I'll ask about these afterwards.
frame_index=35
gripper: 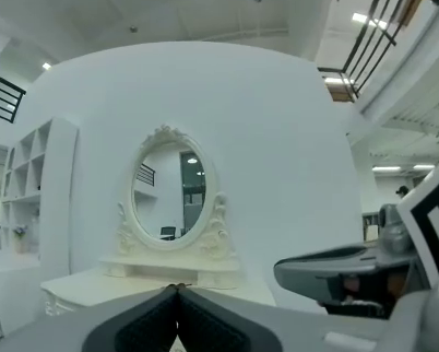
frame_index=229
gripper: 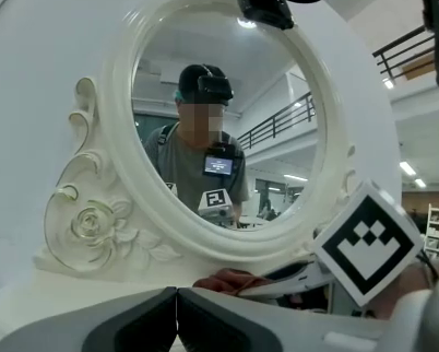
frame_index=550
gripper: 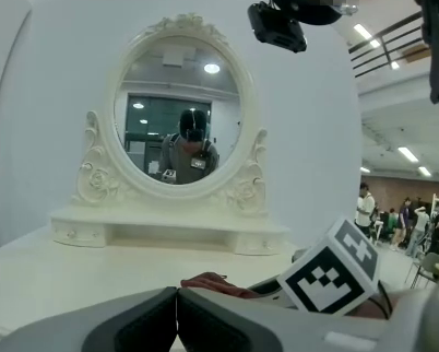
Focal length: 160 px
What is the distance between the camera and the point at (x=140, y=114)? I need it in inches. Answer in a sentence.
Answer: It's roughly 21 inches from the lens.
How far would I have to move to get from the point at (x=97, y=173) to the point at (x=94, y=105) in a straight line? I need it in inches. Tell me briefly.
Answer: Estimated: 10 inches.
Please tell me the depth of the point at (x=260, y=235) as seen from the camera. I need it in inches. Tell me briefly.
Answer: About 19 inches from the camera.
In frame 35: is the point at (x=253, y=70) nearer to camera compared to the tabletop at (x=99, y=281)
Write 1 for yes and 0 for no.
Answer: 0
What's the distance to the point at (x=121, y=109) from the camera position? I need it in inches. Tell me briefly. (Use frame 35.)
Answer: Depth: 44 inches.
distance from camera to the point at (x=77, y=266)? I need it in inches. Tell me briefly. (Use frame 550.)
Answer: Roughly 10 inches.
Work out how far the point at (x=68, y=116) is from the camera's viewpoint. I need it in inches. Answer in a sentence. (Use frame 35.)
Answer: The depth is 49 inches.
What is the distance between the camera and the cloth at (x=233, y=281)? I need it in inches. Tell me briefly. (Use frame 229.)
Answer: About 8 inches.
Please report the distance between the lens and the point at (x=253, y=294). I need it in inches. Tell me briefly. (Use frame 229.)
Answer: Roughly 7 inches.
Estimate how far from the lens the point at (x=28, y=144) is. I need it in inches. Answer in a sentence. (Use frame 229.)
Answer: I'd say 6 inches.
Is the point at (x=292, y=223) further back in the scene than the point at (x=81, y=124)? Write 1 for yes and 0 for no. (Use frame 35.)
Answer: 0
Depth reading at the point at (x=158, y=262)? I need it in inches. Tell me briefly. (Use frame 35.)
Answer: Somewhere near 26 inches.
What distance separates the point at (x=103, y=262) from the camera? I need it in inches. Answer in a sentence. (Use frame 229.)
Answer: The depth is 7 inches.
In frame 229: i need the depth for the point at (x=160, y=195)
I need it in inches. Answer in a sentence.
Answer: The depth is 8 inches.
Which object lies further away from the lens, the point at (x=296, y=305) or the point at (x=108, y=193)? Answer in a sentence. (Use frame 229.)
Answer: The farther one is the point at (x=108, y=193).
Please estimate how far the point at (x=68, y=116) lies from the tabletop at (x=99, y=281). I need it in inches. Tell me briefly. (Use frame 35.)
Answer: Best guess: 66 inches.
